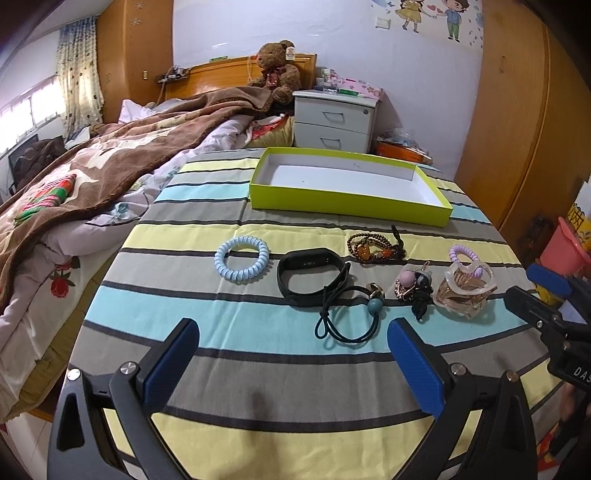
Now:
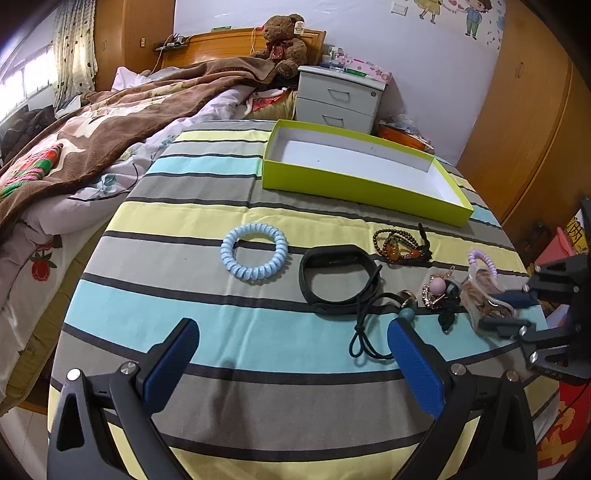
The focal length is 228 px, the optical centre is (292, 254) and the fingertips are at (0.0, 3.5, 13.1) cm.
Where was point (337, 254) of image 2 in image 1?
[309, 256]
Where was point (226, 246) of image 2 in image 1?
[219, 255]
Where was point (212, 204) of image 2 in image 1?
[210, 223]
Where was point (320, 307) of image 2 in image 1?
[292, 299]
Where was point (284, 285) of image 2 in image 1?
[265, 284]
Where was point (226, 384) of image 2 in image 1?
[212, 361]
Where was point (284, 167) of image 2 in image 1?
[270, 189]
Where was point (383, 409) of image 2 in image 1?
[351, 389]
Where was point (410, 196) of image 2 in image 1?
[389, 203]
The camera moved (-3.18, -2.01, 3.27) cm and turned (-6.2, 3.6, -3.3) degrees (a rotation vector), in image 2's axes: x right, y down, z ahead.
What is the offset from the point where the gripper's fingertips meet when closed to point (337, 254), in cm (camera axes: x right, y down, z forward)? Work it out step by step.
Same point in image 1: (309, 256)
Lens distortion: small
Corrected for the turn = (309, 256) rotated by (6.2, -3.6, 3.3) degrees = (295, 232)
Parallax in x = 295 - 337 = -42 px
Pixels from centre = 295 - 292 = 3 px
Depth = (focal length * move right - pixels from centre * move ahead) / parallax = (228 * (-3.18) - 3 * 3.27) / (-42) = (-725.04 - 9.81) / (-42) = -734.85 / (-42) = 17.5 cm
Right of the camera = (x - centre x) * depth / focal length = (337 - 292) * 17.5 / 228 = 3.5 cm
Down from the camera = (y - centre y) * depth / focal length = (254 - 254) * 17.5 / 228 = 0.0 cm
From the fingertips = (right, down, depth) - fingertips = (3.5, 0.0, 17.5) - (0.0, 3.5, 13.1) = (3.5, -3.5, 4.4) cm
Between the fingers? no
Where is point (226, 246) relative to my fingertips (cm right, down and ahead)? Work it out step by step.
Same point in image 1: (219, 255)
Lens distortion: too large to triangulate
Estimated depth ~ 17.4 cm
Right of the camera = (x - centre x) * depth / focal length = (226 - 292) * 17.4 / 228 = -5.0 cm
Down from the camera = (y - centre y) * depth / focal length = (246 - 254) * 17.4 / 228 = -0.6 cm
From the fingertips = (right, down, depth) - fingertips = (-5.0, -0.6, 17.4) - (0.0, 3.5, 13.1) = (-5.0, -4.1, 4.3) cm
Between the fingers? no
